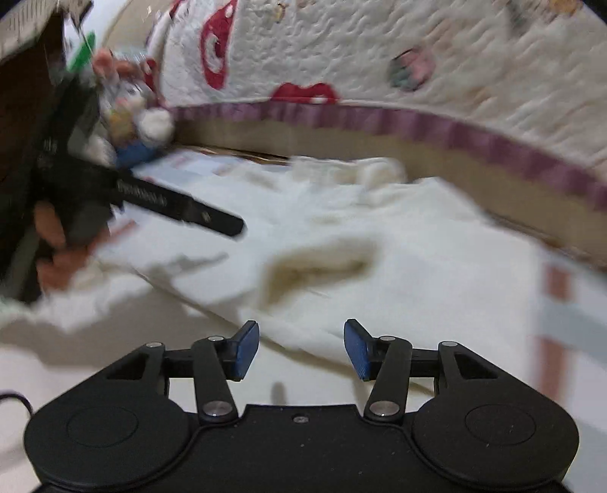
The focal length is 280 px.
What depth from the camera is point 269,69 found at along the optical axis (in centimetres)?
48.9

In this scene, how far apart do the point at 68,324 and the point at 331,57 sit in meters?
0.556

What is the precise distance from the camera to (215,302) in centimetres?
25.4

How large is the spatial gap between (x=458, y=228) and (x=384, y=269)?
0.380 feet

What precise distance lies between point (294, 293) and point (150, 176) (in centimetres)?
59.6

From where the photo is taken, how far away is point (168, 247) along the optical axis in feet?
1.087

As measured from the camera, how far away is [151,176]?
2.053 feet

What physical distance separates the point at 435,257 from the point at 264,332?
171 millimetres

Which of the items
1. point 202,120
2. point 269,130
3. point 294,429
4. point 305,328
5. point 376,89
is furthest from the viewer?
point 202,120

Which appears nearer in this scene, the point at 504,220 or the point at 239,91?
the point at 504,220

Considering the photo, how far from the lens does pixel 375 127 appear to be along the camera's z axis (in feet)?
1.365

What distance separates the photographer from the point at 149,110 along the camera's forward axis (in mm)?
692

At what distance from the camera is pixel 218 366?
0.076 meters

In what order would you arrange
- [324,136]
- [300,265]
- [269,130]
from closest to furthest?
[300,265] → [324,136] → [269,130]

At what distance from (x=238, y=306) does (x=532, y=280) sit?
28.8 cm

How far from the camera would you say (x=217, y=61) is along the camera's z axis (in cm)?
58.4

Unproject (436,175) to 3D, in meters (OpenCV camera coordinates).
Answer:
(0.211, -0.140, 0.391)

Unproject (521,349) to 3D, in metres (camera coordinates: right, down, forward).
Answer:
(0.163, 0.062, 0.156)

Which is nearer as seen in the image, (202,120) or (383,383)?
(383,383)

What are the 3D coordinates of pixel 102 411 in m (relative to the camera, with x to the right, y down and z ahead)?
(-0.045, 0.034, 0.047)

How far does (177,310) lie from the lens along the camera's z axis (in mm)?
259

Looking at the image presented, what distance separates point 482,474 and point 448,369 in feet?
0.140

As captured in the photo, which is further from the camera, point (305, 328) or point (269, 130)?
point (269, 130)
